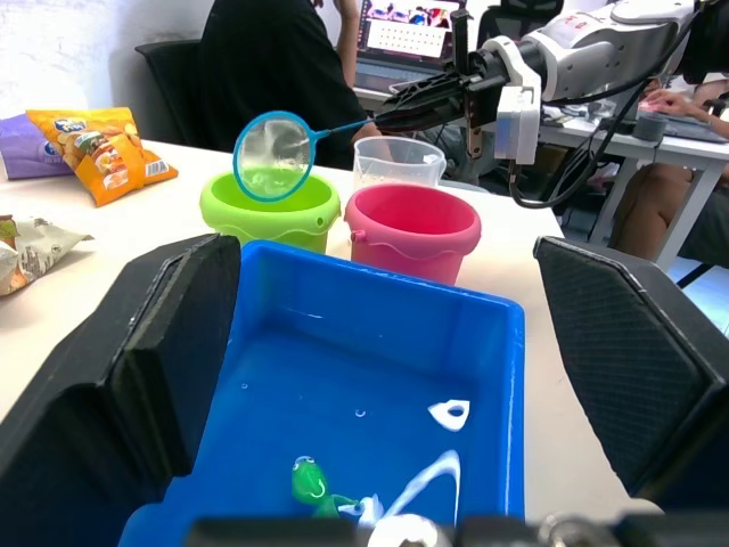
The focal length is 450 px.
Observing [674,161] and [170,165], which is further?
[674,161]

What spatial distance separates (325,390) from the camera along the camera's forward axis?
0.303 meters

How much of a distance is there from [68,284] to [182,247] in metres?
0.396

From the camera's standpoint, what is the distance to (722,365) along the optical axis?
56mm

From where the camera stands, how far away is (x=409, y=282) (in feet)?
0.968

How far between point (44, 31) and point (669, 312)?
0.981m

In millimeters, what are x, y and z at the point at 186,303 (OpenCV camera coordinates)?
(-26, 5, 67)

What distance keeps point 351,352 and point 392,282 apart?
0.070 metres

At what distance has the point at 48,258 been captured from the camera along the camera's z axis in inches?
15.85

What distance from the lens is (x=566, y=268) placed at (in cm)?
8.7

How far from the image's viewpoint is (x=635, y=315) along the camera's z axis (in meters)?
0.067

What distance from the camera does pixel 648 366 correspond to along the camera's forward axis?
0.064 m

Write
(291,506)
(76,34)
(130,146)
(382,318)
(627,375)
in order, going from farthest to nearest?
(76,34)
(130,146)
(382,318)
(291,506)
(627,375)

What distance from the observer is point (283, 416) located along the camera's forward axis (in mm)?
280

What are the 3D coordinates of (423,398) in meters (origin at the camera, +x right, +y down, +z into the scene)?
(0.041, 0.086, 0.302)

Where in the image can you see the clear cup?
[398,163]

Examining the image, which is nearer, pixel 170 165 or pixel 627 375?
pixel 627 375

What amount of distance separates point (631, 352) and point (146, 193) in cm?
62.6
